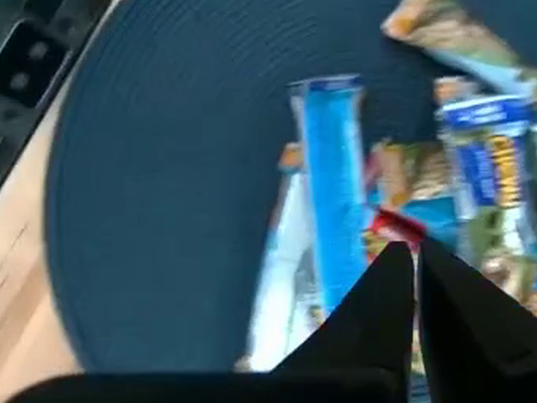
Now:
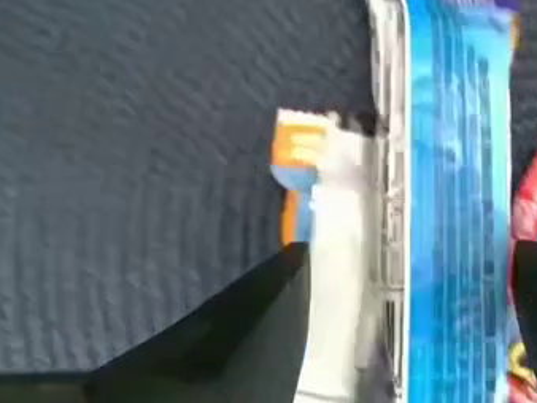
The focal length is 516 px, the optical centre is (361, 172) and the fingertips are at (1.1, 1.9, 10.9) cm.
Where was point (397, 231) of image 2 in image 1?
[305, 189]
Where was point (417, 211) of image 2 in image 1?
[311, 179]
